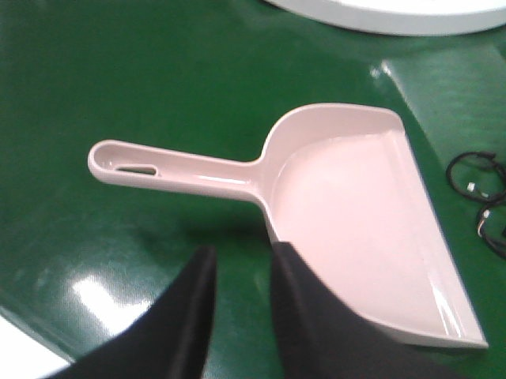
### whats the distance gripper tips -> the dustpan @ <334, 183>
In cm, please. Answer in JSON.
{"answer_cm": 26.9}

